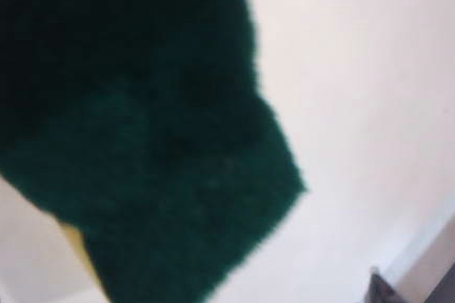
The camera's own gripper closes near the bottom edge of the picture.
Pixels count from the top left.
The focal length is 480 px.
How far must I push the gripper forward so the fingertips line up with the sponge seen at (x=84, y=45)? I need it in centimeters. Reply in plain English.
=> Approx. 2.2 centimetres.
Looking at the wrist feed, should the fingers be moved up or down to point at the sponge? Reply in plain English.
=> Up from the camera's view.
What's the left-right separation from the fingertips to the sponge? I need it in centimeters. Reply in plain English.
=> From here, 1.9 centimetres left.
